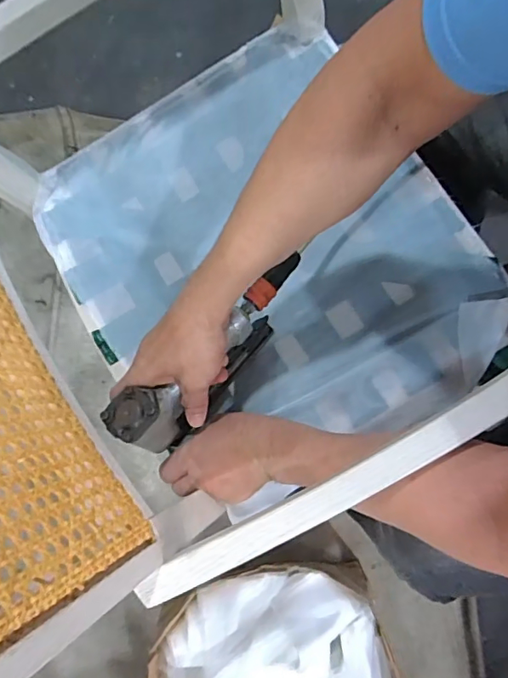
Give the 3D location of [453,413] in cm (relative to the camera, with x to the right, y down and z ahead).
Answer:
(15.7, 5.8, 39.3)

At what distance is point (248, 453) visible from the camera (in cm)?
50.5

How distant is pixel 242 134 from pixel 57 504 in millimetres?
500

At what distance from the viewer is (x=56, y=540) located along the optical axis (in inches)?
12.03

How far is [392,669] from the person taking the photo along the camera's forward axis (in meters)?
0.74

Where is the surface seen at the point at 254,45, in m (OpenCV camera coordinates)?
(0.000, -0.387, 0.664)

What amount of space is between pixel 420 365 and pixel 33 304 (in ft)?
2.75

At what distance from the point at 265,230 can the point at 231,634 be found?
628 mm

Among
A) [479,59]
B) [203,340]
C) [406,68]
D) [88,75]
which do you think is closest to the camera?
[479,59]

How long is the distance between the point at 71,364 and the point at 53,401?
0.69 m

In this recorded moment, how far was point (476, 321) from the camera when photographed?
0.56m

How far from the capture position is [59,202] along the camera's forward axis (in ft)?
2.15

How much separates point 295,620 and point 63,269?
57.6 cm

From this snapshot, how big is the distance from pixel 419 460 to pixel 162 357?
0.24 meters

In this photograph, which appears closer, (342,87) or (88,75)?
(342,87)

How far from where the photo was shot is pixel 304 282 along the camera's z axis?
614 mm

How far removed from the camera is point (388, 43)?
331mm

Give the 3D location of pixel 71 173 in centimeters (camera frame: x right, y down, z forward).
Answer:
(-23.8, -21.5, 65.7)

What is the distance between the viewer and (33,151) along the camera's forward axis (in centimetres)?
112.8

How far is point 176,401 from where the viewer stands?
0.49m

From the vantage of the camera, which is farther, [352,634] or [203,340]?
[352,634]

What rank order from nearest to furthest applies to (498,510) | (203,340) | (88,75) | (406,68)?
(406,68) < (498,510) < (203,340) < (88,75)

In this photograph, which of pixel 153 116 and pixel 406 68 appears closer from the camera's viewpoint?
pixel 406 68
